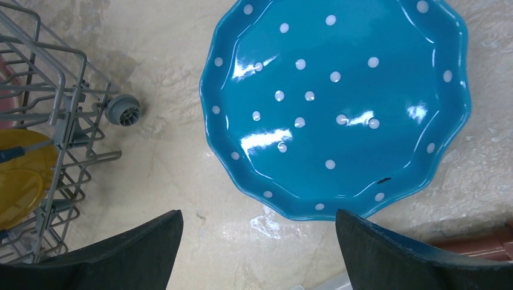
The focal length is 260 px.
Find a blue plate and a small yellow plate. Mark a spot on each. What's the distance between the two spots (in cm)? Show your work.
Blue plate: pixel (334, 84), depth ≈ 20.0 cm
Small yellow plate: pixel (25, 171), depth ≈ 24.2 cm
Offset in the image plane ≈ 28.4 cm
Depth offset = 24.2 - 20.0 = 4.2 cm
Distance = sqrt(offset in the image plane^2 + depth offset^2) = sqrt(28.4^2 + 4.2^2) = 28.7 cm
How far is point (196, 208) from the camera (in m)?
0.286
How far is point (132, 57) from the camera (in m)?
0.295
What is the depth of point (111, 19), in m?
0.301
